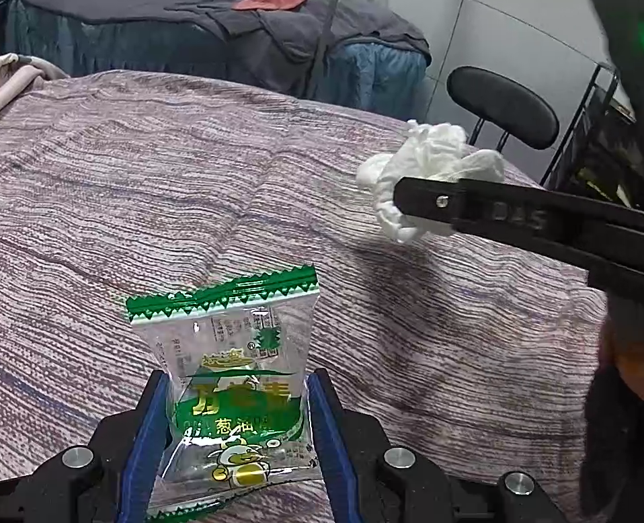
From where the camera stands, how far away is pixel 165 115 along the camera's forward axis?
350mm

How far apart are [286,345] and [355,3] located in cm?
107.2

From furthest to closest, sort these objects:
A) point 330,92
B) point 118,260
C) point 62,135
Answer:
point 330,92, point 62,135, point 118,260

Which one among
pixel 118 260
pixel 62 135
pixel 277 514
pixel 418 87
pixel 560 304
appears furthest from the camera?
pixel 418 87

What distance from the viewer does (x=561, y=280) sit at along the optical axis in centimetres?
27.8

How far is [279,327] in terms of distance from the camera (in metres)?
0.115

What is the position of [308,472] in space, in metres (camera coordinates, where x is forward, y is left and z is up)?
(0.114, 0.002, -0.064)

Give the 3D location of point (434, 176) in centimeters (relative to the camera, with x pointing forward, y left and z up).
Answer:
(20.9, -6.0, 4.4)

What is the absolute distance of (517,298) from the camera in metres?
0.265

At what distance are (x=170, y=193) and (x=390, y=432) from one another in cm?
20.7

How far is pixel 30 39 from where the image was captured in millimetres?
1081

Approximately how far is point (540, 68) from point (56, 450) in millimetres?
1279

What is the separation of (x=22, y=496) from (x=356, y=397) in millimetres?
170

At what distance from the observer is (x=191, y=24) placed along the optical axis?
67.9 centimetres

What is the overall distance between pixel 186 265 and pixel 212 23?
642mm

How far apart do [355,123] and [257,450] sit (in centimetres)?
31.8

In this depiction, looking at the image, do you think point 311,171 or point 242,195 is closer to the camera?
point 242,195

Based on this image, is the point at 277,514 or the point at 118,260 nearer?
the point at 277,514

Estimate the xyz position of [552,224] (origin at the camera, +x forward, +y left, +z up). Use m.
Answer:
(0.111, -0.070, 0.012)

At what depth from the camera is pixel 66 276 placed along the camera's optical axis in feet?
0.644

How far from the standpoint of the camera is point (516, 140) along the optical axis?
1.007 m

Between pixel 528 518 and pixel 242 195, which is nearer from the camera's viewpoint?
pixel 528 518

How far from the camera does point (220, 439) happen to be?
4.25 inches
